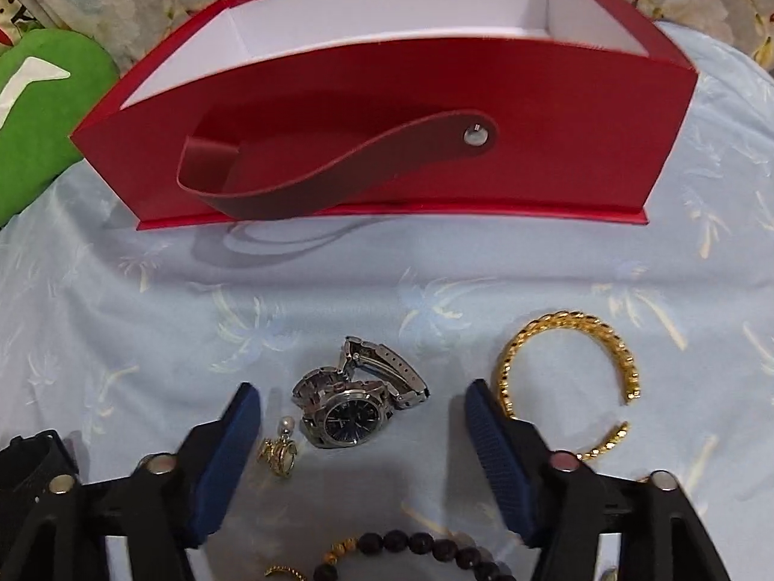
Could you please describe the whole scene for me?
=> A red open-topped container with a strap handle stands at the back of a light blue patterned cloth. In front of it lie a silver-coloured watch with a dark face, an open gold-coloured bangle, a small gold-coloured piece with a pearl-like bead, and a bracelet of dark beads. Dark gripper jaws with blue inner pads reach in from the bottom of the view.
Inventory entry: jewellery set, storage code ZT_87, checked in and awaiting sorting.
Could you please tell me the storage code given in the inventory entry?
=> The code is ZT_87.
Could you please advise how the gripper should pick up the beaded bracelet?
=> Close the jaws gently around a few of the beads and lift slowly, so the strand isn't strained.
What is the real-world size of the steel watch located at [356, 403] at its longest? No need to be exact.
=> 4cm.
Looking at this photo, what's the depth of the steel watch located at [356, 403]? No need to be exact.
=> 12cm.
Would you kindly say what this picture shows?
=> It shows a robot's gripper jaws over a pale blue patterned cloth with a watch, some jewellery and a red container on it.
